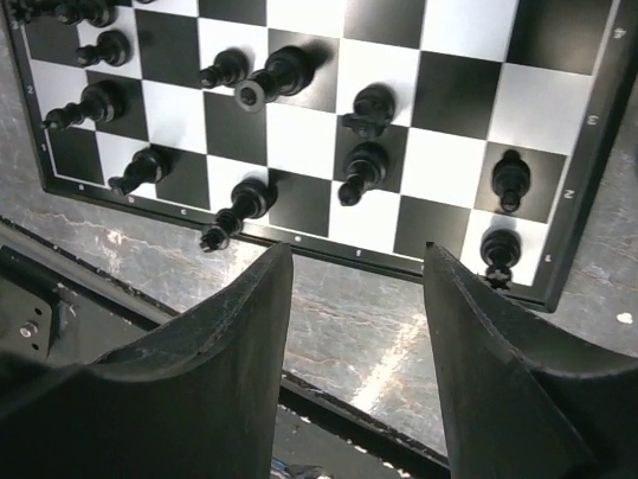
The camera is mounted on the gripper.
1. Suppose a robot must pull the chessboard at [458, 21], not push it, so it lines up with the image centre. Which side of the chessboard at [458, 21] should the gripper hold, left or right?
Left
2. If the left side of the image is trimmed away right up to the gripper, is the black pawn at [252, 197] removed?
Yes
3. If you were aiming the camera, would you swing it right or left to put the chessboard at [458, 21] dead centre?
Right
